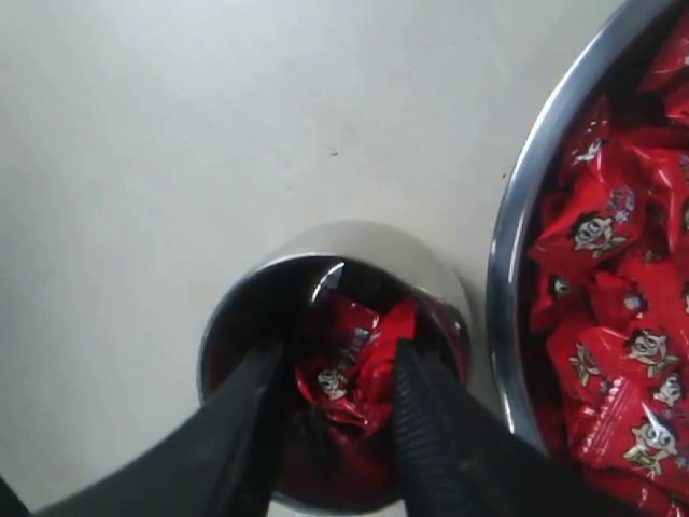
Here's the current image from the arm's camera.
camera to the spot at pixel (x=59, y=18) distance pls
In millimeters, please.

~224 mm

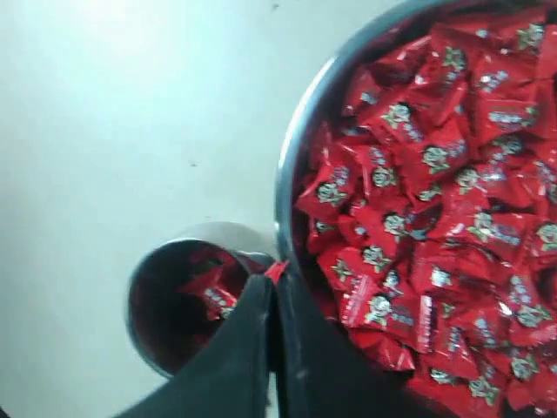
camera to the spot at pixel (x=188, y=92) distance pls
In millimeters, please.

~278 mm

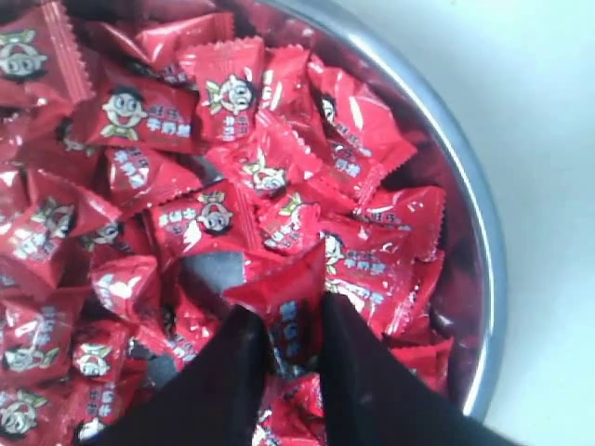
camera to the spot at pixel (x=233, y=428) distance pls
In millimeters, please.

~62 mm

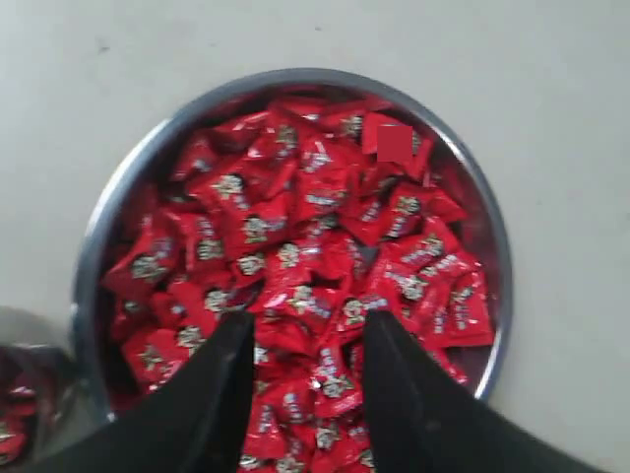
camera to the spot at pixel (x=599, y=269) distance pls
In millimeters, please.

~356 mm

